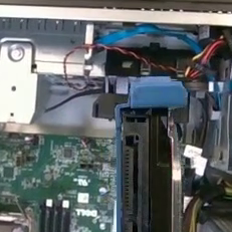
Q1. Please tell me the depth of the point at (151, 198) as seen from the camera. [cm] Digits only.
A1. 11.0

Q2. depth of the motherboard @ (23, 204)
[cm] Digits only.
A2. 49.0

Q3. At what distance from the camera does the disk @ (148, 204) appear in cm? Digits only.
A3. 11.0

Q4. Can you tell how far the point at (7, 118) is from the camera in cm? Digits only.
A4. 41.6

Q5. For this image, determine the depth of the point at (219, 186). [cm] Digits only.
A5. 41.6

Q6. What is the depth separation between the point at (143, 21) and the point at (64, 120), the farther of the two in cm? Digits only.
A6. 15.6

Q7. At what distance from the camera does the point at (151, 125) appear in cm? Digits only.
A7. 11.3

